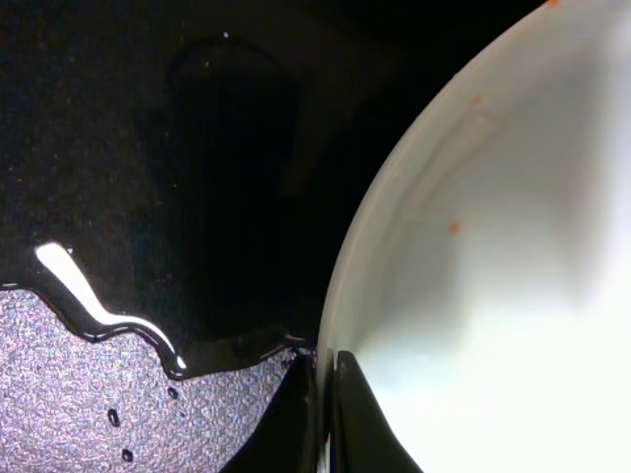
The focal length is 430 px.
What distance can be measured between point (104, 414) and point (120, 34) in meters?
0.093

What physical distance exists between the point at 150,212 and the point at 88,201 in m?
0.014

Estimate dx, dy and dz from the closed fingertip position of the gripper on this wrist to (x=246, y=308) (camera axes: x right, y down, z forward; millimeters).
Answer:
(-18, -16, 16)

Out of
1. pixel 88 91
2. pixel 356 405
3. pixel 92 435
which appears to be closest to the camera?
pixel 356 405

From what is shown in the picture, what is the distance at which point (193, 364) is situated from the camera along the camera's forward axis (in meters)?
0.112

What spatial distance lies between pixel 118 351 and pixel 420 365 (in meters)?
0.078

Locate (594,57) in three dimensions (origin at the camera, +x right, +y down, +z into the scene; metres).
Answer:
(0.069, -0.044, 0.103)

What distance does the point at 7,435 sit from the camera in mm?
108

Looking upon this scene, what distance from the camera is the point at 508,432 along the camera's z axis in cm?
12.3

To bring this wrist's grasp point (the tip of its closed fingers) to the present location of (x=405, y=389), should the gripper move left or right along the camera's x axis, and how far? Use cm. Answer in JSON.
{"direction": "right", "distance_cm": 2.4}

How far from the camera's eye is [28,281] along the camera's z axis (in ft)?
0.326

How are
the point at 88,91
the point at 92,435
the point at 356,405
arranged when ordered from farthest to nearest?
the point at 92,435
the point at 88,91
the point at 356,405

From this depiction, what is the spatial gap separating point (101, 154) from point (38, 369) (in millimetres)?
56

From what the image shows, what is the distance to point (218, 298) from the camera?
109 millimetres

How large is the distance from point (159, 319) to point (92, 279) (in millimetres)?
19

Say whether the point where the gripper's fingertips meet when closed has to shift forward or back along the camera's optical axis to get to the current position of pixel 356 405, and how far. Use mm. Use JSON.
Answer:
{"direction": "back", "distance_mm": 26}

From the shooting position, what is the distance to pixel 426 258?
110mm

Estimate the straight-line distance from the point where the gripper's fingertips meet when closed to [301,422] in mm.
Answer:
31

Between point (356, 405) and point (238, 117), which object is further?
point (238, 117)

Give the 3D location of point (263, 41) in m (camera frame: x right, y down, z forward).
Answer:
(-0.012, -0.044, 0.095)

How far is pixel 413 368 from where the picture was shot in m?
0.114

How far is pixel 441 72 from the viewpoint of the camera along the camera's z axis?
0.103m

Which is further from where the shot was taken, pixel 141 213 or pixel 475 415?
pixel 475 415

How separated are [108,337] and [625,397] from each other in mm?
148

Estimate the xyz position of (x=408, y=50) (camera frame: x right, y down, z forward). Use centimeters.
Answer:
(2.2, -4.4, 10.1)

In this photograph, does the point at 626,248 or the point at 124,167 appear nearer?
the point at 124,167

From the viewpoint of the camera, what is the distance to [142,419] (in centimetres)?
11.4
